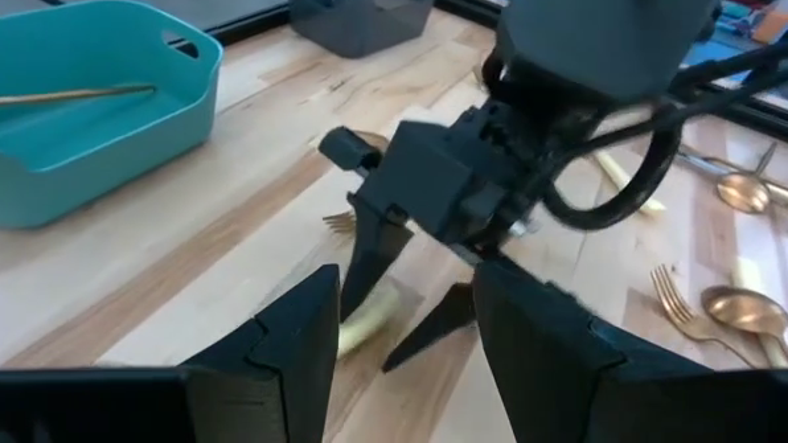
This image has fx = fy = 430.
**Does a rightward nudge carry the pale handle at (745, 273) toward the centre or away from the centre of the image? Answer in JSON.**
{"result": "away from the centre"}

**If the pale handle gets towed away from the middle of the image, which side goes first, right or left? Answer in JSON.**
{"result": "right"}

